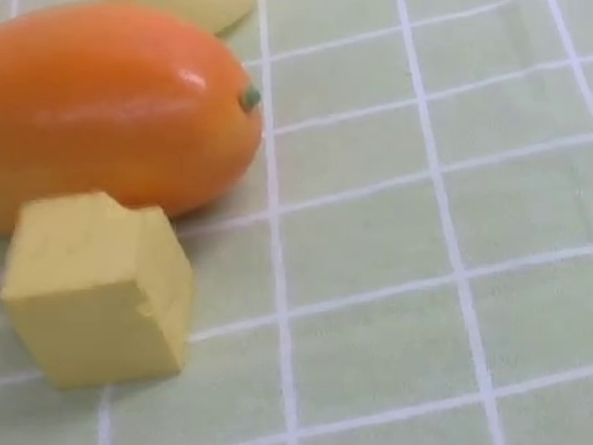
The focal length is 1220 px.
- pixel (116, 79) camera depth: 12.8in
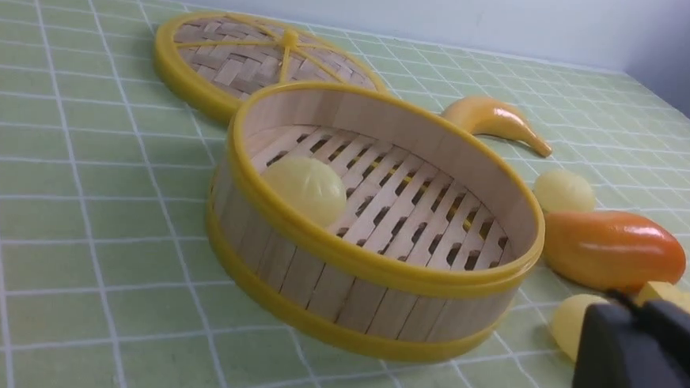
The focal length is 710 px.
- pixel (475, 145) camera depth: 21.6in
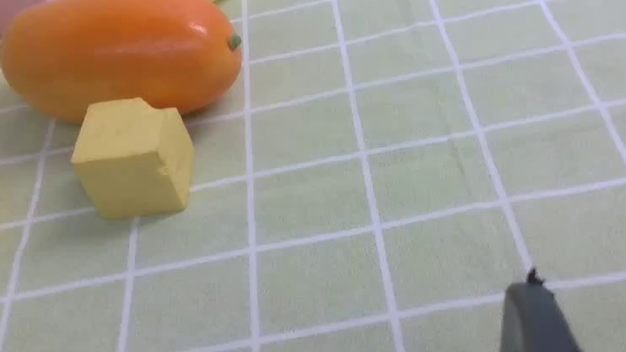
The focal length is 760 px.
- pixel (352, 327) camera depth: 10.2in
